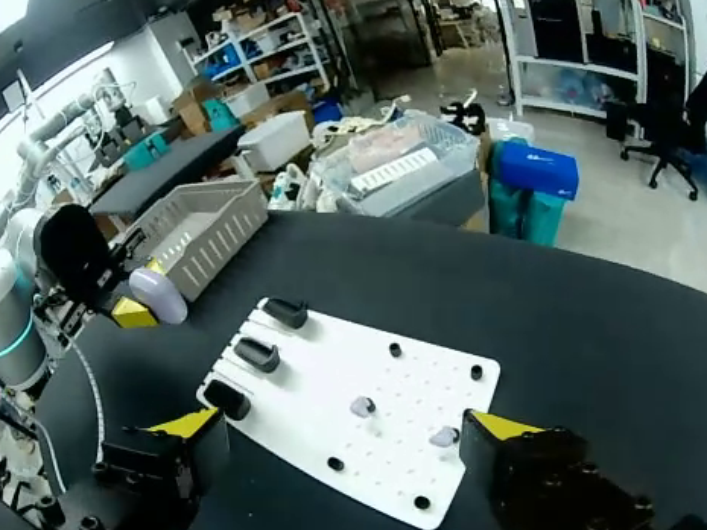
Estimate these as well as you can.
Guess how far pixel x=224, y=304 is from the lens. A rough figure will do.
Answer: It's about 44 centimetres away.
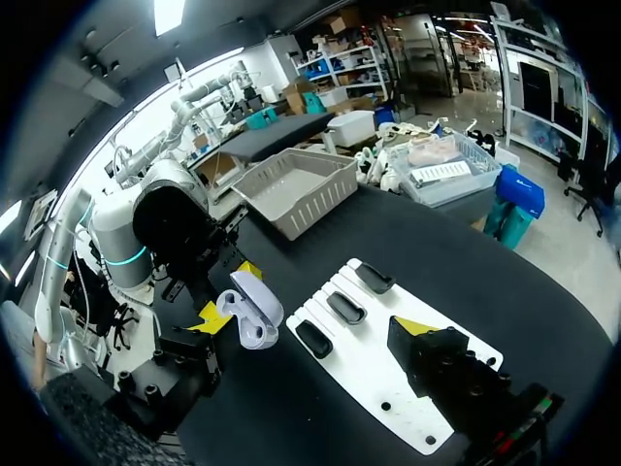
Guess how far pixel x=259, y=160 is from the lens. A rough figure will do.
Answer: It's about 114 centimetres away.
